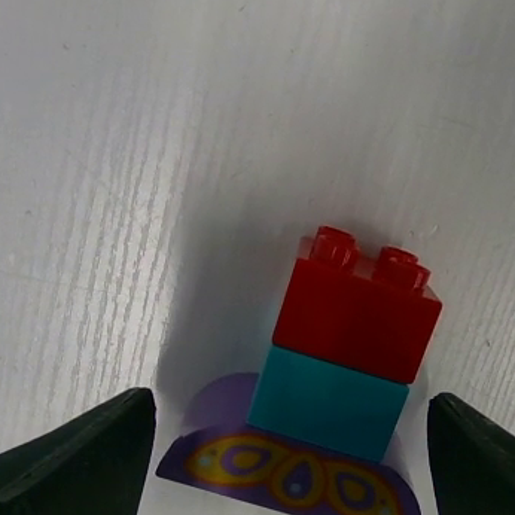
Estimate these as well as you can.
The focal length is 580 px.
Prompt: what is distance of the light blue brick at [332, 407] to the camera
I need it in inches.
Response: It's about 4.9 inches away.

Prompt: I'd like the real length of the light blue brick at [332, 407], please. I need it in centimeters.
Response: Best guess, 3.1 centimeters.

